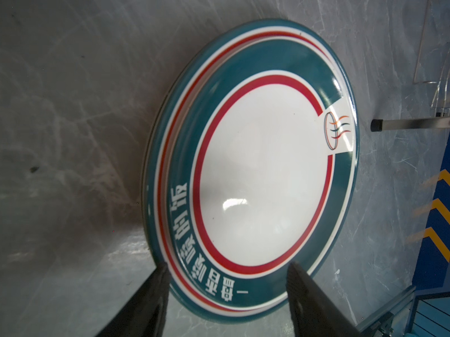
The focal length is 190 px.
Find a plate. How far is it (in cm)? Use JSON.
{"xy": [250, 170], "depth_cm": 13.7}
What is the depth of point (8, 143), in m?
0.08
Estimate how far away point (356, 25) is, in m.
0.21
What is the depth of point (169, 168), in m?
0.09
